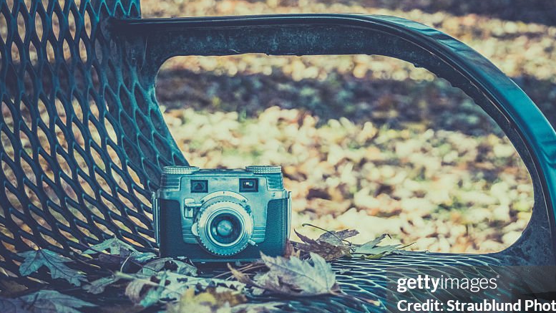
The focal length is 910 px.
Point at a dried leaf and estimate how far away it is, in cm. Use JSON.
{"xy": [32, 309], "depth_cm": 73.5}
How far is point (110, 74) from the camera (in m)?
1.007
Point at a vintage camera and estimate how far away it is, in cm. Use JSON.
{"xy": [221, 213], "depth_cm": 85.7}
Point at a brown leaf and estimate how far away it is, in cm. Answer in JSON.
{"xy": [215, 307], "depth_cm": 74.9}
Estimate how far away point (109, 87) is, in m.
0.996
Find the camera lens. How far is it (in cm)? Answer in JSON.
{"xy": [224, 225], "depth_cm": 86.6}
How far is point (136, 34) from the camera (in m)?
0.997
